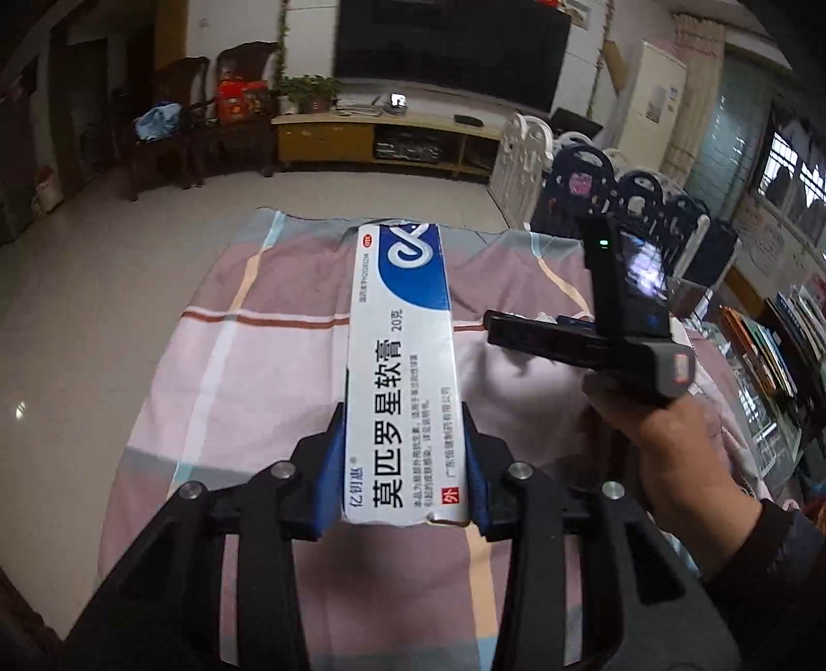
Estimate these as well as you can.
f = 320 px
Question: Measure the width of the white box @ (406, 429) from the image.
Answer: 3.6 cm

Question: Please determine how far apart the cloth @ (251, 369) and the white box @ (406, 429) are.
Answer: 19.7 cm

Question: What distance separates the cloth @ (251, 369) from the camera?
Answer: 24.6 cm

